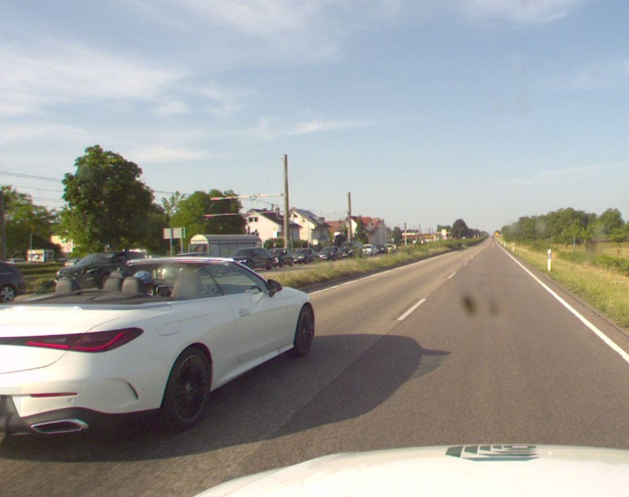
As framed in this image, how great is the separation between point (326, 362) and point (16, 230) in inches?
2136

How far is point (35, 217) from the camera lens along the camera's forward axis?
58609 millimetres

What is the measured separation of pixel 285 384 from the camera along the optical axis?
6.60 m

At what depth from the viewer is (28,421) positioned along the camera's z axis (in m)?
3.66

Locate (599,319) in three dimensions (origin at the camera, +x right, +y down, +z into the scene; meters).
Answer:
(5.63, 1.45, 10.00)

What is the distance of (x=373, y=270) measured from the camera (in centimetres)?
2800

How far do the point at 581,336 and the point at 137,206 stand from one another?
2928cm

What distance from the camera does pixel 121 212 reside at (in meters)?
33.0

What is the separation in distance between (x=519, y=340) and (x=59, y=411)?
20.8 ft

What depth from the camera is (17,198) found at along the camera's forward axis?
57508 millimetres

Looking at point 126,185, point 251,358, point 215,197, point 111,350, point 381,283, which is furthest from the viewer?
point 215,197

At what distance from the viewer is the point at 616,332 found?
328 inches

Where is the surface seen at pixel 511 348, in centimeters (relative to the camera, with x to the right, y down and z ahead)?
(283, 145, 762)

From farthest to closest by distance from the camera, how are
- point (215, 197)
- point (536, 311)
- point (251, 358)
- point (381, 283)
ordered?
point (215, 197)
point (381, 283)
point (536, 311)
point (251, 358)

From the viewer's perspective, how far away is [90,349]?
13.7 feet

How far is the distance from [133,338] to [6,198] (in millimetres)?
58443

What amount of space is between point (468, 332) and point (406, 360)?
2432 mm

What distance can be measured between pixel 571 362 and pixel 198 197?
224 feet

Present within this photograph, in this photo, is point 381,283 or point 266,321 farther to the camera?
point 381,283

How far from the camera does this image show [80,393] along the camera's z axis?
3.97 meters

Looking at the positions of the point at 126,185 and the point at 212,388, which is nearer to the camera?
the point at 212,388

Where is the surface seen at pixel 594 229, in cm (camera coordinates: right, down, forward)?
(3926, -250, 7098)

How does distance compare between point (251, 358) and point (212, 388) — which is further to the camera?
point (251, 358)
